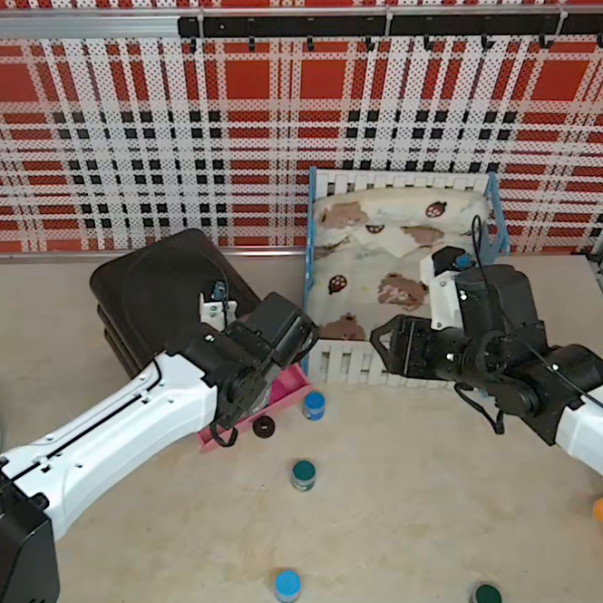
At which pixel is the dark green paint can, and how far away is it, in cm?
(484, 602), 81.6 cm
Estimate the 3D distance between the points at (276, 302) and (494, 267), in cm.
21.6
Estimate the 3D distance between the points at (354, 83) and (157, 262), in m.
0.409
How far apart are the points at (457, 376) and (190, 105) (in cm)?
62.9
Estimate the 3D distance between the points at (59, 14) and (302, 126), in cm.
40.0
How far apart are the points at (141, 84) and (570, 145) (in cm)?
70.7
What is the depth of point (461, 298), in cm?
63.4
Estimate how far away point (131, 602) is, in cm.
84.6
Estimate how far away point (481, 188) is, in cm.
105.8
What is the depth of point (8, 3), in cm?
90.8
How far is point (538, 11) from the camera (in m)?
0.920
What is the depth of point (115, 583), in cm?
85.4
